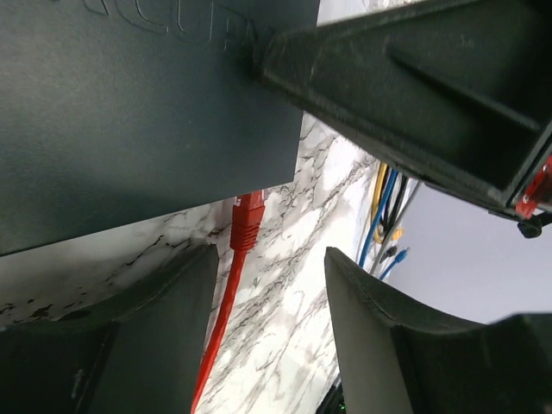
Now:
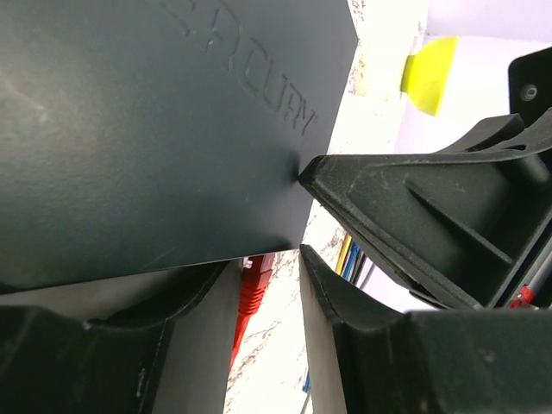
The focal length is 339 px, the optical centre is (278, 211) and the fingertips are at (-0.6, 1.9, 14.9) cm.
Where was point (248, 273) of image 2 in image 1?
[238, 211]
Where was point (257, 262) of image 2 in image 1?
[245, 200]
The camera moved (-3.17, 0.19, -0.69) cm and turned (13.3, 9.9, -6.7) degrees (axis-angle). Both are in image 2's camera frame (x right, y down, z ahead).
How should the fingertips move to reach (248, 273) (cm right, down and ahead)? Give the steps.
Same point in image 1: (238, 211)
Lens distortion: small
Corrected for the turn = (238, 211) rotated by (-13.3, -9.9, 6.7) degrees = (170, 284)
Shift in x = 170 - 248 = -78 px
Pixels from centre = 170 - 278 = -108 px
Depth = (focal length * move right - pixels from centre * move ahead) / shift = (339 * (-3.17) - (-108) * (-0.69)) / (-78) = (-1074.63 - 74.52) / (-78) = -1149.15 / (-78) = 14.7 cm
Right of the camera = (x - centre x) * depth / focal length = (248 - 278) * 14.7 / 339 = -1.3 cm
Down from the camera = (y - centre y) * depth / focal length = (273 - 211) * 14.7 / 339 = 2.7 cm
Offset = (right, down, depth) - fingertips = (-1.3, 2.7, 14.7) - (-0.6, 1.9, 14.9) = (-0.7, 0.8, -0.2) cm
Between the fingers? yes
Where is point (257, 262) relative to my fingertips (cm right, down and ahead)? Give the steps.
Same point in image 1: (245, 200)
Lens distortion: small
Corrected for the turn = (245, 200) rotated by (-13.3, -9.9, 6.7) degrees = (180, 273)
Shift in x = 180 - 257 = -77 px
Pixels from centre = 180 - 278 = -98 px
Depth = (focal length * move right - pixels from centre * move ahead) / shift = (339 * (-3.17) - (-98) * (-0.69)) / (-77) = (-1074.63 - 67.62) / (-77) = -1142.25 / (-77) = 14.8 cm
Right of the camera = (x - centre x) * depth / focal length = (257 - 278) * 14.8 / 339 = -0.9 cm
Down from the camera = (y - centre y) * depth / focal length = (262 - 211) * 14.8 / 339 = 2.2 cm
Offset = (right, down, depth) - fingertips = (-0.9, 2.2, 14.8) - (-0.6, 1.9, 14.9) = (-0.3, 0.3, -0.1) cm
Between the fingers? yes
